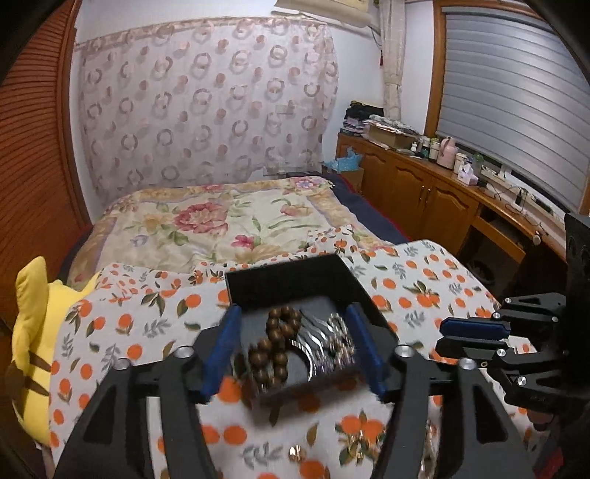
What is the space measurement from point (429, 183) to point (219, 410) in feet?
5.183

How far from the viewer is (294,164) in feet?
6.739

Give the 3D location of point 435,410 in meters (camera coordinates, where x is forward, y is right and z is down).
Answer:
(0.158, 0.148, 0.168)

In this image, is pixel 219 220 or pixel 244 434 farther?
pixel 219 220

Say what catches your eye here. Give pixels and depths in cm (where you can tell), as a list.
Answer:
- brown wooden bead bracelet [274,348]
- black open box [257,283]: 23.8 cm
- yellow plush toy [31,320]
- floral bedspread [221,224]: 92.5 cm
- silver pearl hair comb [328,340]: 22.2 cm
- gold ring [295,451]

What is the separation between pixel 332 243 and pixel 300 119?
1.586 metres

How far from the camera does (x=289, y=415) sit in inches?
6.45

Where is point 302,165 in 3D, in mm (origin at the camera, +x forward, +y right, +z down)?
(2083, 72, -819)

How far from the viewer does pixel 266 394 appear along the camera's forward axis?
0.137 m

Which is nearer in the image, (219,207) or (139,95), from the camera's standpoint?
(219,207)

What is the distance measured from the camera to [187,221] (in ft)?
3.066

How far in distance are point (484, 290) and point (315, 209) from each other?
86.5cm

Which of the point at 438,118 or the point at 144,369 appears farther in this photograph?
the point at 438,118

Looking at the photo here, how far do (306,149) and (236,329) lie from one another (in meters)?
2.141

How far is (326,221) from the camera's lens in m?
1.002

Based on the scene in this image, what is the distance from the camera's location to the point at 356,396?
180 millimetres

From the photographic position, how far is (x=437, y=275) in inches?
13.09

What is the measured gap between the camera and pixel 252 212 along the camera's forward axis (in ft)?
3.400
